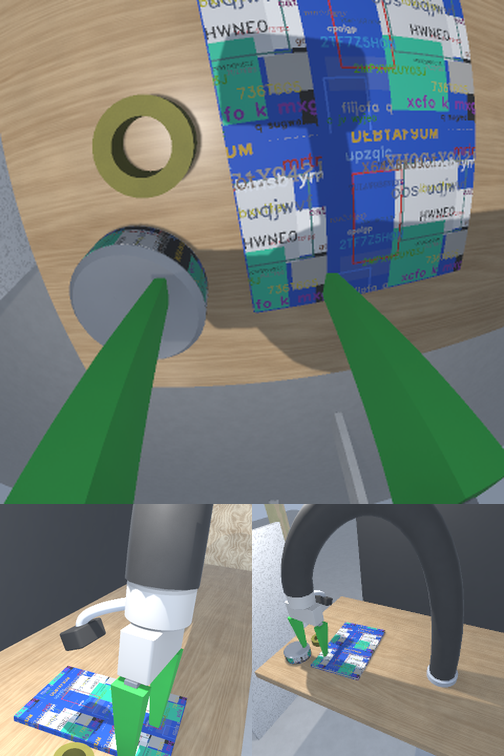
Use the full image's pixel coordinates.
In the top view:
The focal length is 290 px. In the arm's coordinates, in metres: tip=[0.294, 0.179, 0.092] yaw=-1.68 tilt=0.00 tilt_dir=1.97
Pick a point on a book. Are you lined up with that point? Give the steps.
Book: at (345, 139)
Going straight down, the gripper lands at: (243, 255)
Offset right in the picture ≈ 0.054 m
Offset up in the picture ≈ 0.073 m
Picture right, in the arm's axes = (cos(yaw), sin(yaw)) = (cos(-1.68), sin(-1.68)) = (-0.109, -0.994)
Picture up, in the arm's axes = (-sin(yaw), cos(yaw)) = (0.994, -0.109)
Move = offset right · picture right + offset up · picture up = 0.054 · (-0.109, -0.994) + 0.073 · (0.994, -0.109) = (0.067, -0.062) m
Goal = tip + move = (0.294, 0.179) + (0.067, -0.062) = (0.361, 0.117) m
Length of the move = √(0.067² + (-0.062)²) = 0.091 m
Lined up (within 0.02 m)? 0.091 ≥ 0.02, so no
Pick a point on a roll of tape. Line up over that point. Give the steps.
Roll of tape: at (115, 154)
Going straight down, the gripper lands at: (243, 255)
Offset right in the picture ≈ -0.068 m
Offset up in the picture ≈ 0.068 m
Picture right, in the arm's axes = (cos(yaw), sin(yaw)) = (cos(-1.68), sin(-1.68)) = (-0.109, -0.994)
Picture up, in the arm's axes = (-sin(yaw), cos(yaw)) = (0.994, -0.109)
Move = offset right · picture right + offset up · picture up = -0.068 · (-0.109, -0.994) + 0.068 · (0.994, -0.109) = (0.075, 0.060) m
Goal = tip + move = (0.294, 0.179) + (0.075, 0.060) = (0.369, 0.239) m
Length of the move = √(0.075² + 0.060²) = 0.096 m
Already lined up (within 0.02 m)? 0.096 ≥ 0.02, so no
